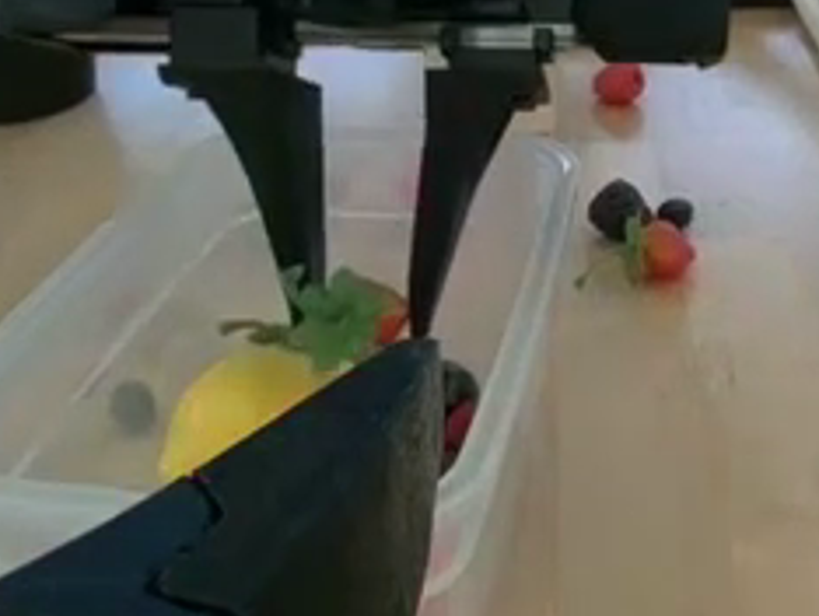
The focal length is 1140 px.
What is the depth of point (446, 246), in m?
0.284
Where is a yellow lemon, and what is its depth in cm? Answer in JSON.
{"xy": [257, 383], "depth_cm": 30.4}
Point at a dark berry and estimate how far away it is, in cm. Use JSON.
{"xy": [614, 204], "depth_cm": 45.3}
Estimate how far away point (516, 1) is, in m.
0.290
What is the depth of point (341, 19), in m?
0.292
